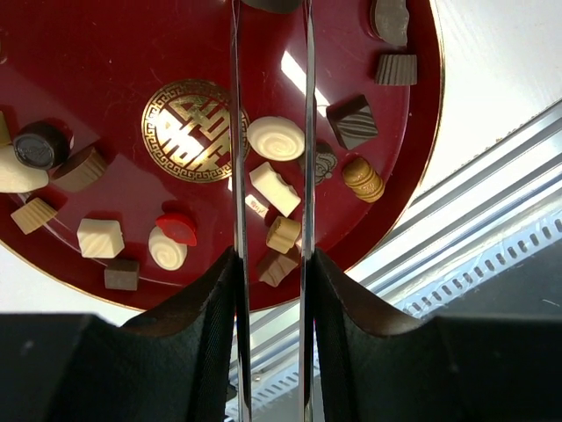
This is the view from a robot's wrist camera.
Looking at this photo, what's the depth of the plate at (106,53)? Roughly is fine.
around 19 cm
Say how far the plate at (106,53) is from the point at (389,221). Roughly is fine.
around 21 cm
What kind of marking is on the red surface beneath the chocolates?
a round gold geometric emblem
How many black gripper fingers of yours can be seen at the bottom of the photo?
two
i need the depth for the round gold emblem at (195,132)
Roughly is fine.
around 22 cm
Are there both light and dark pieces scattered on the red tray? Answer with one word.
Yes
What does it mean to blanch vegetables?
boil briefly, then cool in ice water
